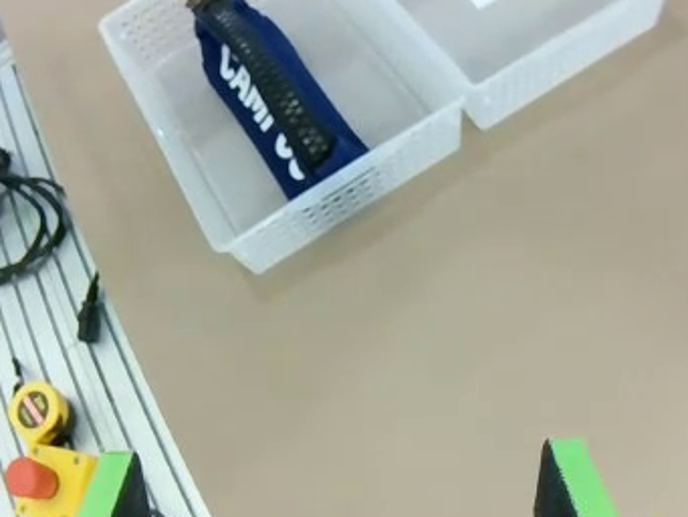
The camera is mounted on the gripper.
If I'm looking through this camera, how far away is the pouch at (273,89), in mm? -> about 558 mm
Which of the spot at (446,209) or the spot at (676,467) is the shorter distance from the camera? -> the spot at (676,467)
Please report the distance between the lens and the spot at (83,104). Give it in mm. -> about 696 mm
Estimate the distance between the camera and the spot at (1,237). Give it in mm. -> about 832 mm
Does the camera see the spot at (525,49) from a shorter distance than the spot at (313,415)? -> no
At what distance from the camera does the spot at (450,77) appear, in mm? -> about 520 mm
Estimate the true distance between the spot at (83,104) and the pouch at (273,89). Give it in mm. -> about 249 mm
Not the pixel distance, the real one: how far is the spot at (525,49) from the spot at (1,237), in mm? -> about 639 mm
